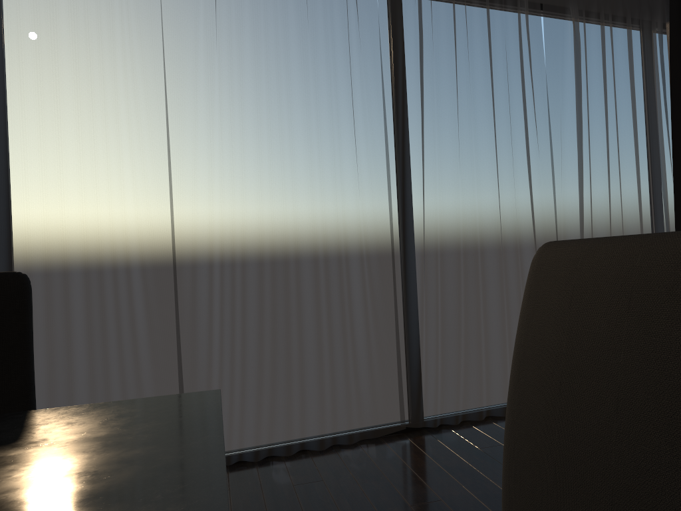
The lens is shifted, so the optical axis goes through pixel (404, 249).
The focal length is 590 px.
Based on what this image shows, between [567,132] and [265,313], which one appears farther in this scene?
[567,132]

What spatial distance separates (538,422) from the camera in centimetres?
69

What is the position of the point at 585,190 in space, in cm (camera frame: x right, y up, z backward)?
(115, 37, -371)

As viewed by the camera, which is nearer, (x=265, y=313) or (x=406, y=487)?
(x=406, y=487)

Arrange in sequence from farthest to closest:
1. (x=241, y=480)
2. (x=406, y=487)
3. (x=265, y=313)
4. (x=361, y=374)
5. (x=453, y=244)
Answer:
1. (x=453, y=244)
2. (x=361, y=374)
3. (x=265, y=313)
4. (x=241, y=480)
5. (x=406, y=487)

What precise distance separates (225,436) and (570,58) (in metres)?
2.95

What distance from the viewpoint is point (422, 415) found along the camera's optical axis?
126 inches

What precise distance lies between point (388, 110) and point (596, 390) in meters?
2.74

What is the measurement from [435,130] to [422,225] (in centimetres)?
56

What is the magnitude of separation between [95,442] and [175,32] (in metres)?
2.52

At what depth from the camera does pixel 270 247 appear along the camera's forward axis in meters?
2.90

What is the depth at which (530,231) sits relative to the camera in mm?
3480

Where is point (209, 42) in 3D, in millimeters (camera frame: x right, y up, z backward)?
(-916, 971, -2750)

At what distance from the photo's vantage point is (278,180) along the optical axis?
2.92 metres

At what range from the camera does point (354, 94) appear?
312 cm

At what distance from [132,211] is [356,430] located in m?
1.53

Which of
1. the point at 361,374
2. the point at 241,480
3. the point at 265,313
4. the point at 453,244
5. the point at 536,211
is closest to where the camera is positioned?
the point at 241,480

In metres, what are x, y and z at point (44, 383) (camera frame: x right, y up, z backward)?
(-1.54, -0.57, -2.51)

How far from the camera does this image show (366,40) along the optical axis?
3.14 metres

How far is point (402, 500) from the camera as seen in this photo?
231 cm

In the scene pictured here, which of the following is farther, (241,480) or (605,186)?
(605,186)

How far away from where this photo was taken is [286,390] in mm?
2878

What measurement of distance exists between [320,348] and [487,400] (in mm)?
1076
